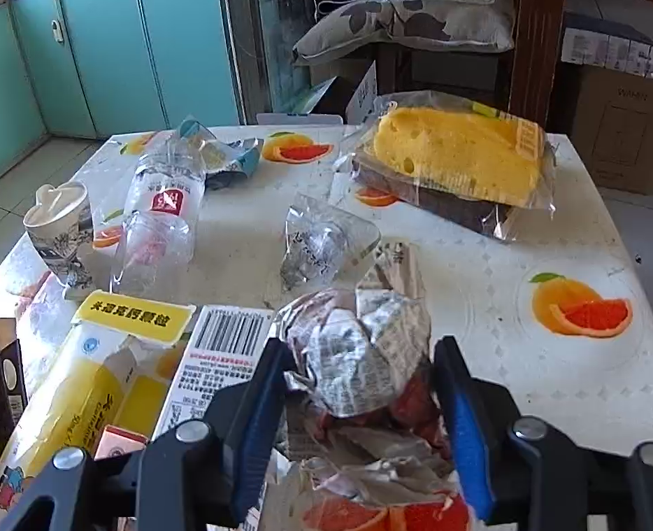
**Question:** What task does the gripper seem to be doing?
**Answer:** It seems to be picking up a crumpled piece of printed paper from a cluttered table.

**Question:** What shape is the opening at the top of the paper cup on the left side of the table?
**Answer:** Round

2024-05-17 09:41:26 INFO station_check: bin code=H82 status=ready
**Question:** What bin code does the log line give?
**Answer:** The bin code is H82.

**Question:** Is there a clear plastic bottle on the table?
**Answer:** Yes, a clear plastic bottle with a red label is on the table.

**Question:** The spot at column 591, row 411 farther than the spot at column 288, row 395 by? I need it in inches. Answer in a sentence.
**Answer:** Along the viewing axis, the spot at column 591, row 411 lies beyond the spot at column 288, row 395 by 3.3 in.

